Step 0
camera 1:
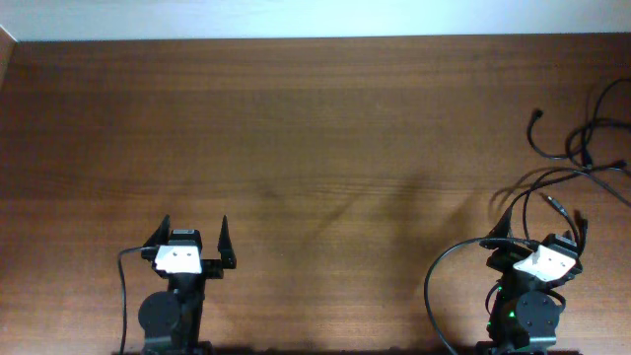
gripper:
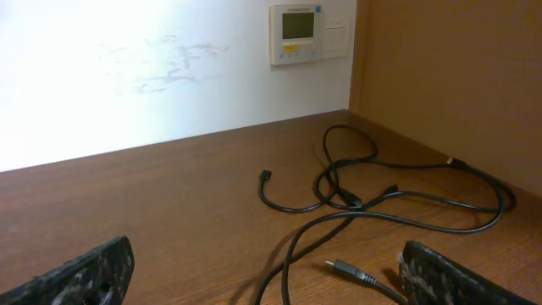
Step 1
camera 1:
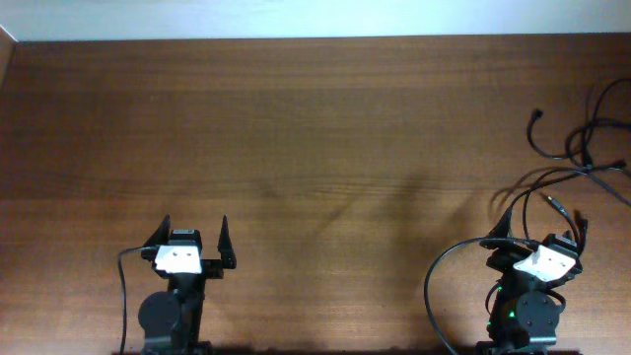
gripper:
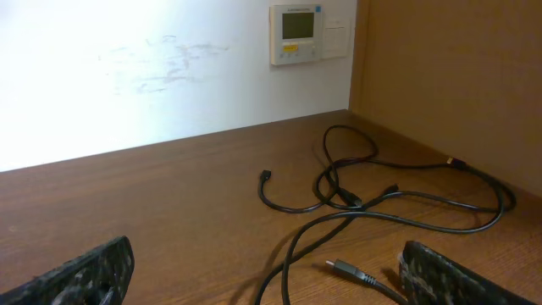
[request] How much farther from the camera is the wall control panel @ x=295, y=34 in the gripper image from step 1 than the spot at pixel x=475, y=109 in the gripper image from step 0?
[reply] 147 mm
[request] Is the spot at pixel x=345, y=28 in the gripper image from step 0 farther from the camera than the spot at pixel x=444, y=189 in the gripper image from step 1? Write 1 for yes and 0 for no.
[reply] 1
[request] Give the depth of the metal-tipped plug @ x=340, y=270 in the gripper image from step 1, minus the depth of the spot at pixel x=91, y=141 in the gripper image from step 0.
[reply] -256 mm
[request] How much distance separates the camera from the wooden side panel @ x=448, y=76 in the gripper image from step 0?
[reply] 505 mm
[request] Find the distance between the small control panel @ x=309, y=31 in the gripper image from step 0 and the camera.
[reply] 631 mm
